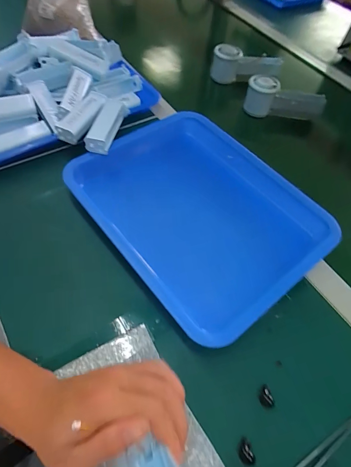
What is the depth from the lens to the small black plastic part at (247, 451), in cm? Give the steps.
Edge pixels: (242, 437), (251, 465)
True span parallel to the image plane: about 2.8 cm
Span in pixels = sqrt((251 - 242)^2 + (465 - 437)^2) = 29 px
Focal length: about 300 px
Distance from the camera = focal length * true span / span in pixels = 300 * 2.8 / 29 = 29.0 cm
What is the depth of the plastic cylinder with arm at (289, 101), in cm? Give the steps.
Edge pixels: (246, 93), (323, 109)
True span parallel to the image plane: about 15.6 cm
Span in pixels = sqrt((323 - 246)^2 + (109 - 93)^2) = 79 px
Distance from the camera = focal length * true span / span in pixels = 300 * 15.6 / 79 = 59.2 cm
